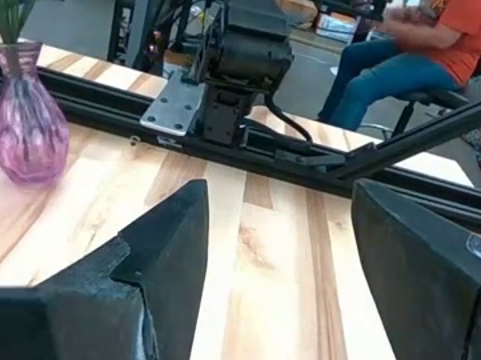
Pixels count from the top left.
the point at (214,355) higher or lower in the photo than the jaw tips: lower
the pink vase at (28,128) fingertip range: 0.272 metres
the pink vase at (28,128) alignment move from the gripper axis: 0.171 metres to the left, 0.056 metres down
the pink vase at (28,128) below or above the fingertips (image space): above
